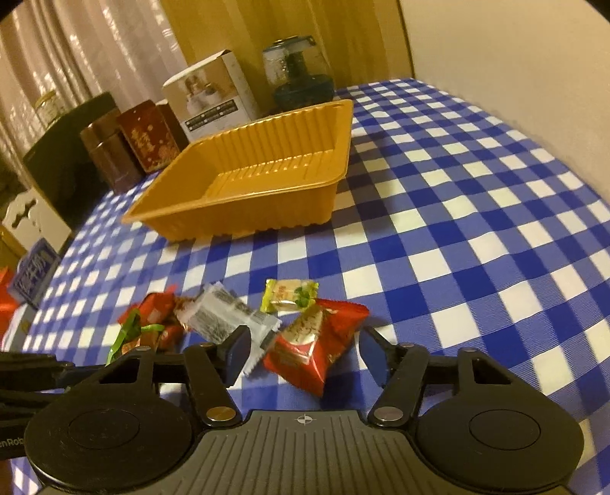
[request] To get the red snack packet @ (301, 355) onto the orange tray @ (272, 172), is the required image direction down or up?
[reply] Up.
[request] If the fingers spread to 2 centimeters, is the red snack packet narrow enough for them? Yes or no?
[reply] No.
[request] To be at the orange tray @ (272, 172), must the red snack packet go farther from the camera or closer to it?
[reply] Farther.
